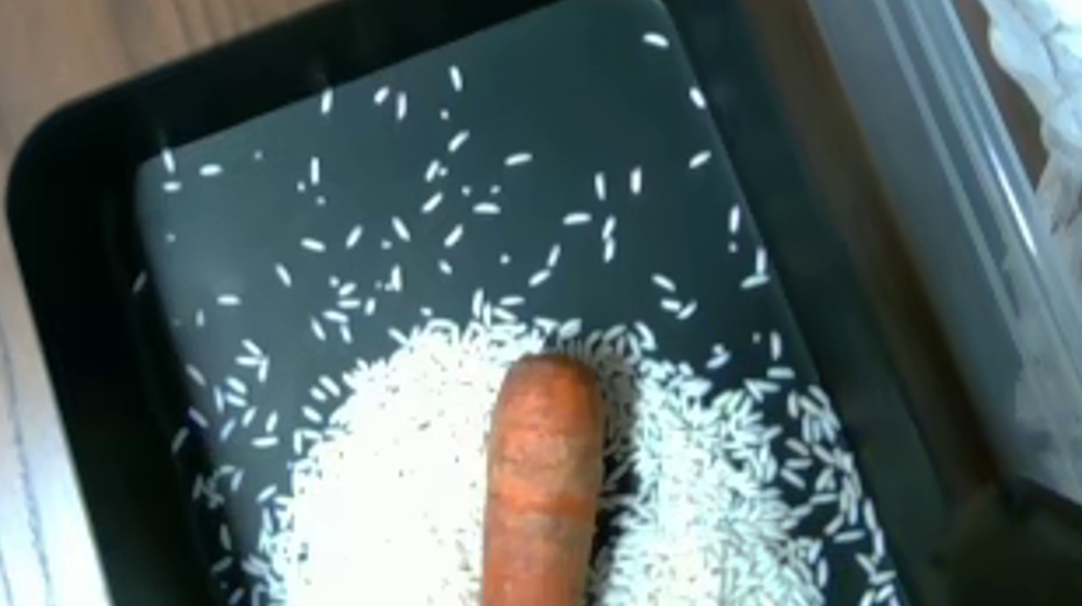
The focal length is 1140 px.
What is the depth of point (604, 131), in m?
0.304
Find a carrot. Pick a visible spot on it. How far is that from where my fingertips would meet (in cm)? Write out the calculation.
Where the fingertips would meet: at (396, 548), depth ≈ 9.5 cm
Carrot: at (544, 453), depth ≈ 26.6 cm
Ahead = object depth − fingertip depth = 26.6 − 9.5 = 17.1 cm
Right of the fingertips ≈ 3.3 cm
Down from the fingertips ≈ 3.8 cm
Total distance = √(ahead² + right² + down²) = √(17.1² + 3.3² + 3.8²) = 17.8 cm
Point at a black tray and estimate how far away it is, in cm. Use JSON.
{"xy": [155, 236], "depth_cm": 31.8}
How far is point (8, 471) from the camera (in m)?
0.320
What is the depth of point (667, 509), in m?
0.285
